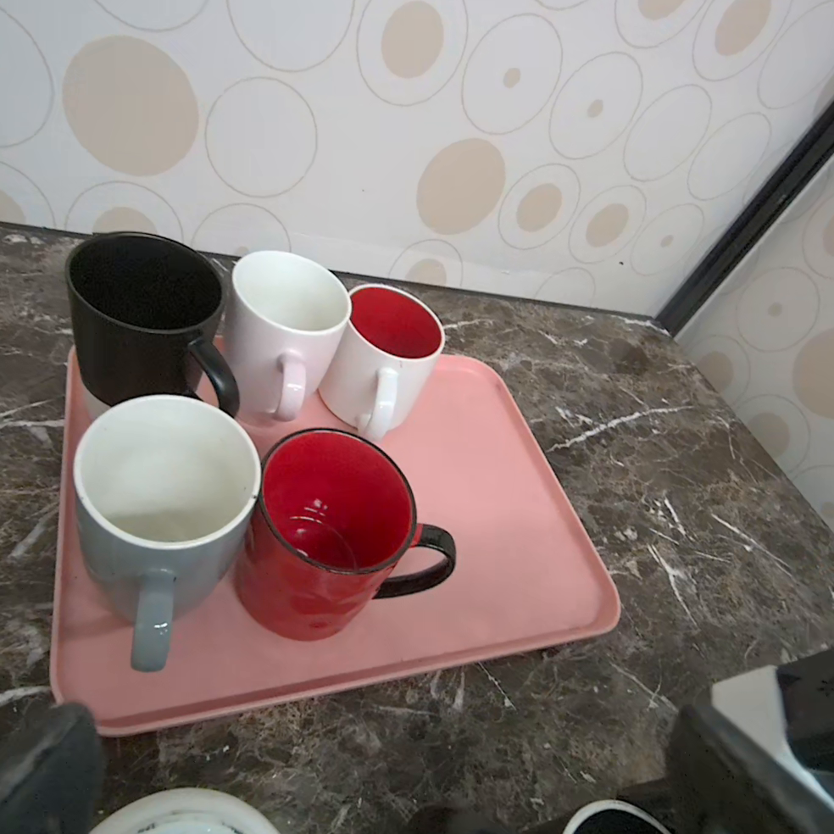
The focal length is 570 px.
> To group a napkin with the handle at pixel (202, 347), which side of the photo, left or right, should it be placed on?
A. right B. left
B.
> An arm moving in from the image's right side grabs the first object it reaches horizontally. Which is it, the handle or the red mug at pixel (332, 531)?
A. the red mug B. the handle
A.
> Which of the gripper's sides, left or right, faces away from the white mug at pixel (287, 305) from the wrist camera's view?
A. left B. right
B.
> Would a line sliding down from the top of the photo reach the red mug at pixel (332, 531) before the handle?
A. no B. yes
A.
